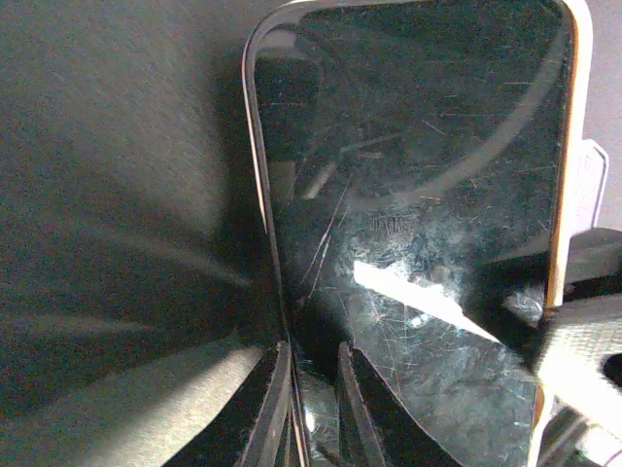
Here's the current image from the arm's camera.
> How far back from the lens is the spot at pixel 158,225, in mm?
81 millimetres or so.
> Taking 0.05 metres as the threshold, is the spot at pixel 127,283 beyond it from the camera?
yes
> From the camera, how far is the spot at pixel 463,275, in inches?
Looks like 4.4 inches.
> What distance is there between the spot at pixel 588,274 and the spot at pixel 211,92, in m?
Roughly 0.130 metres in a straight line.
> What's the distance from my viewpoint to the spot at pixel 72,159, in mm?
It's roughly 68 millimetres from the lens.
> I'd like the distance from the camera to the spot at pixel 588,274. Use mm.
Maybe 127 millimetres.
